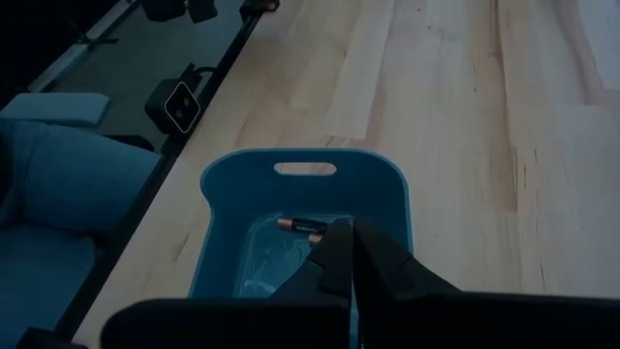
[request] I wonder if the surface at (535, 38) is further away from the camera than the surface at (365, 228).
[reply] Yes.
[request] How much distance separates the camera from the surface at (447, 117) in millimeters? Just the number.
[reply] 330
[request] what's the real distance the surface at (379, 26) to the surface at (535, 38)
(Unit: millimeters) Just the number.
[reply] 190
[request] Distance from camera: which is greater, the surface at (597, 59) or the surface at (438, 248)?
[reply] surface at (597, 59)
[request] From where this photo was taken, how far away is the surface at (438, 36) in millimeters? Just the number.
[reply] 405
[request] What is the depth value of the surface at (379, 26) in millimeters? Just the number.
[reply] 432
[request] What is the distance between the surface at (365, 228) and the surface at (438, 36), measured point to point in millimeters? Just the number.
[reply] 395
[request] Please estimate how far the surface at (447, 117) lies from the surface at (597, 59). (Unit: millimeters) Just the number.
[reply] 189
